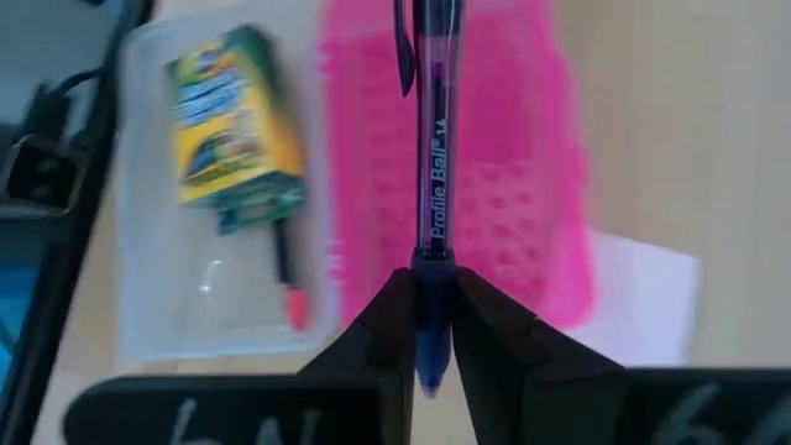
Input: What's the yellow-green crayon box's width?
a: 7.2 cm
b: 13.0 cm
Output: a: 7.2 cm
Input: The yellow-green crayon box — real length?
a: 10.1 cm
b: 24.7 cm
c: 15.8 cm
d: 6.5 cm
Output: a: 10.1 cm
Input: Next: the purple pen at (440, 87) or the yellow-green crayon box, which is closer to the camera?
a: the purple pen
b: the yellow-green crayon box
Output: a: the purple pen
